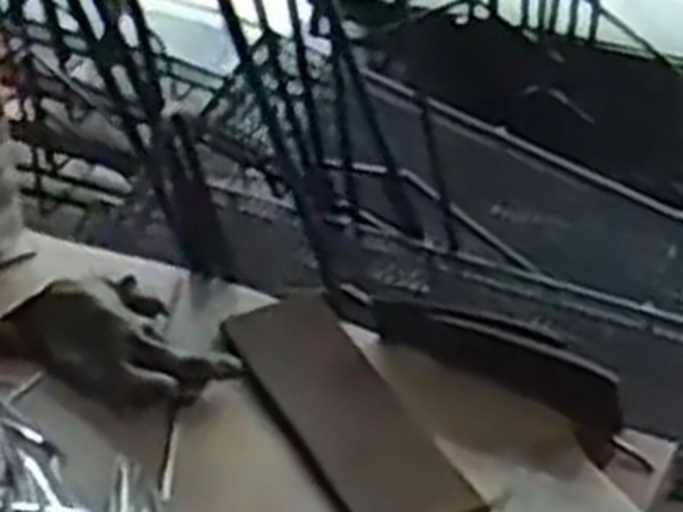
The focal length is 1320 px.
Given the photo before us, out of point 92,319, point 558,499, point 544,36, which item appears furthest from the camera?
point 544,36

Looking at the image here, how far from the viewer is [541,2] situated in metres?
1.571

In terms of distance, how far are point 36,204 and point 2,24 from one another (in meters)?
0.281

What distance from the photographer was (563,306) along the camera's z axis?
1.200m

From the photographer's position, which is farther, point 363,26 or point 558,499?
point 363,26

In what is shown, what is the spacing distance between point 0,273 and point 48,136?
0.947 m

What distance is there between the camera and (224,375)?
3.053 feet

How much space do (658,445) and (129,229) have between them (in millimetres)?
727

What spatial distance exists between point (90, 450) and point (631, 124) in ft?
3.068

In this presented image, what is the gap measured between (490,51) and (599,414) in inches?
31.16

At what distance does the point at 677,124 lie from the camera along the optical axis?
1.615 meters

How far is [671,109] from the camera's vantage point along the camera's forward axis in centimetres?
159.5

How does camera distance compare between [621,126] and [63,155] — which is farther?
[63,155]

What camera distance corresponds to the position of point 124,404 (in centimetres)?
92.6

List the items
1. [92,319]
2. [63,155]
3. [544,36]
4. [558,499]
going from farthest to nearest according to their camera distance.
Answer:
[63,155]
[544,36]
[92,319]
[558,499]

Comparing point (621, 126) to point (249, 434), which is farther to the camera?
point (621, 126)

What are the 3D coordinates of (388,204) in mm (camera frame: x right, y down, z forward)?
(44, -48, 1248)

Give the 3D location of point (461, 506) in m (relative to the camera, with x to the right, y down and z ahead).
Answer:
(0.077, 0.161, 0.850)

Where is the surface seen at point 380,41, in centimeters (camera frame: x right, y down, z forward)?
(4.8, -26.4, 164.5)

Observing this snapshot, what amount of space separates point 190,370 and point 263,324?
0.081 m

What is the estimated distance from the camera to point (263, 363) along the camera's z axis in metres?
0.960

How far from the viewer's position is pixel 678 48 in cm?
166.2

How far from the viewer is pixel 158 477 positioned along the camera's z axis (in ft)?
2.918
